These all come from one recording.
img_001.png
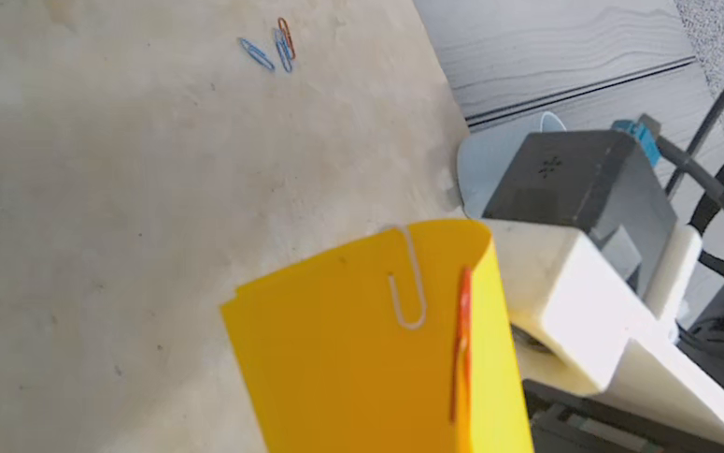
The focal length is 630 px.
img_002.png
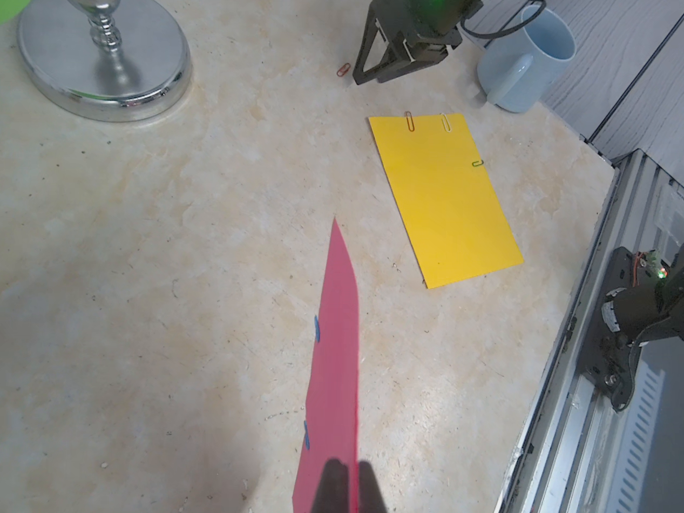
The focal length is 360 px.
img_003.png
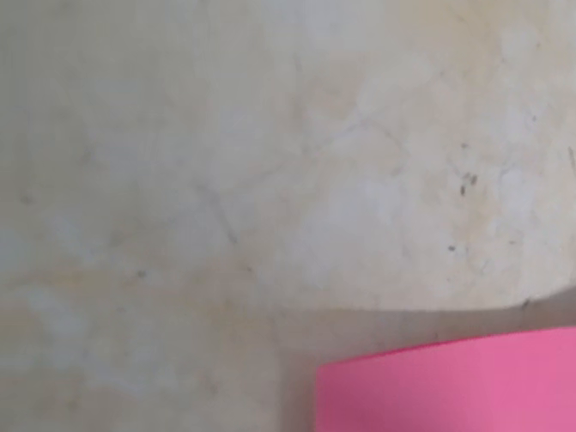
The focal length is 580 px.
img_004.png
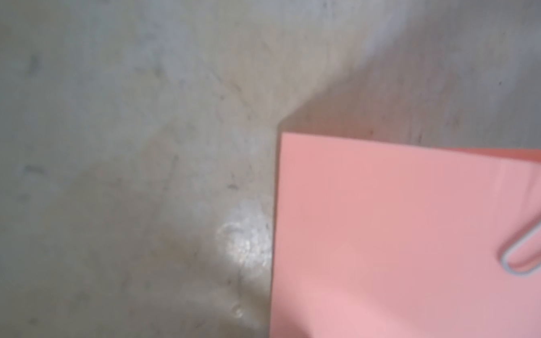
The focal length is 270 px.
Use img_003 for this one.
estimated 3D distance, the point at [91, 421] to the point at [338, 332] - 34 mm.
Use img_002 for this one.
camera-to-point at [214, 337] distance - 309 mm.
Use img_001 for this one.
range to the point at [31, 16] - 279 mm.
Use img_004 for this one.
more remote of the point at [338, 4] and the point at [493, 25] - The point at [493, 25].
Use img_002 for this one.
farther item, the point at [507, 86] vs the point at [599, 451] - The point at [507, 86].
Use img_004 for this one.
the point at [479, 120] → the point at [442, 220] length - 56 mm.
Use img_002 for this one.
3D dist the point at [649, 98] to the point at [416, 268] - 506 mm.
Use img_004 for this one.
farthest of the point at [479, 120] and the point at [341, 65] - The point at [479, 120].
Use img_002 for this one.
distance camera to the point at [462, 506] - 327 mm.
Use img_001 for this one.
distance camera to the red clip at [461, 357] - 93 mm.
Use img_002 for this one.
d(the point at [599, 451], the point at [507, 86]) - 429 mm.
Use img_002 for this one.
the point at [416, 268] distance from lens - 398 mm.
